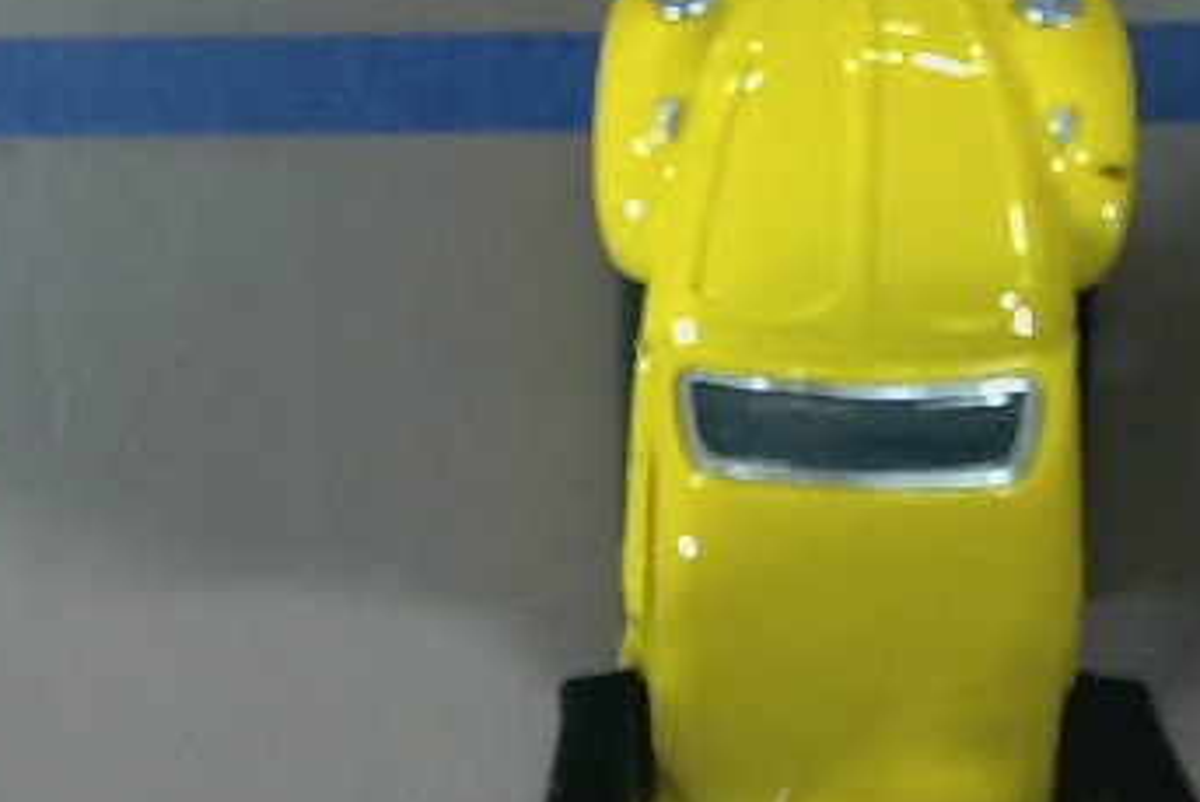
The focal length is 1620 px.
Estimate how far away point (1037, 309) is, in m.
0.136
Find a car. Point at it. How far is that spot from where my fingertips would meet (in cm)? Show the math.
Where the fingertips would meet: at (868, 760), depth ≈ 16.0 cm
Car: at (862, 450), depth ≈ 13.5 cm
Ahead = object depth - fingertip depth = 13.5 - 16.0 = -2.5 cm
Right of the fingertips ≈ -0.2 cm
Down from the fingertips ≈ -3.5 cm
Straight-line distance = √(ahead² + right² + down²) = √((-2.5)² + (-0.2)² + (-3.5)²) = 4.3 cm
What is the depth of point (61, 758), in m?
0.179
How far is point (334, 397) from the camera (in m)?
0.170
